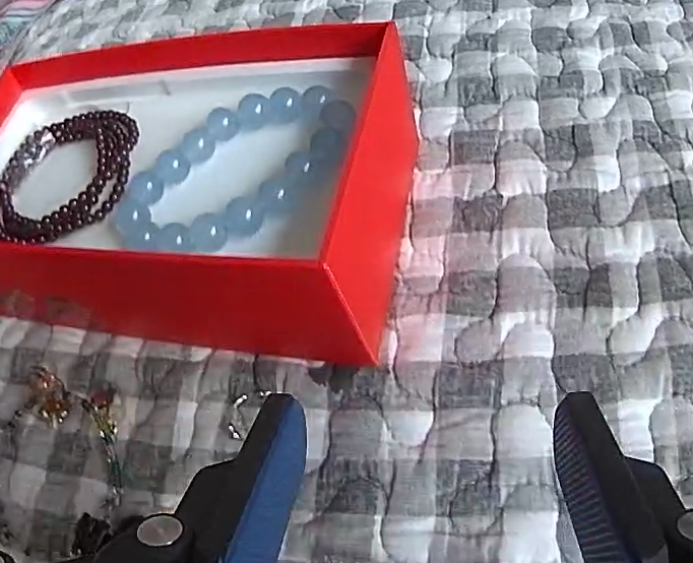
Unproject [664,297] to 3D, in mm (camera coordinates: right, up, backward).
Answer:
(98, -6, -177)

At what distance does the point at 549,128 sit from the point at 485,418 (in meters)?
0.115

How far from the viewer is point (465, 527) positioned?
0.159 metres

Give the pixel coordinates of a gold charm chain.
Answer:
(67, 403)

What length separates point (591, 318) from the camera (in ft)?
0.588

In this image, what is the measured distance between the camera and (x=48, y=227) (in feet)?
0.659

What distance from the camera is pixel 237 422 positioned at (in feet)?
0.630

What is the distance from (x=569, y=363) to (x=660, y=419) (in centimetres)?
3.2

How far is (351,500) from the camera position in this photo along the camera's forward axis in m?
0.170

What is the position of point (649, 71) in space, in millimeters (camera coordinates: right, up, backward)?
(124, 87, -226)

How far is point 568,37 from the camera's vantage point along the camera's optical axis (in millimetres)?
245

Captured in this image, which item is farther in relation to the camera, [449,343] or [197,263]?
[449,343]

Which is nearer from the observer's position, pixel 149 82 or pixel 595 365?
pixel 595 365

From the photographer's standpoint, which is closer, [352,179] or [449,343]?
[352,179]

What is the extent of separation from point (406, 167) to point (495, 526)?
121 mm

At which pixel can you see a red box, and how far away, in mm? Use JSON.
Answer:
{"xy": [128, 276], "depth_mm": 171}

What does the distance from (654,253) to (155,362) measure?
173 millimetres

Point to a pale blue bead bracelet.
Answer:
(240,165)

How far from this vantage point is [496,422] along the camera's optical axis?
0.172 meters

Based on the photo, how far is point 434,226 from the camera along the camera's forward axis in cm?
21.2

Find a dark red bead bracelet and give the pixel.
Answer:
(62, 175)
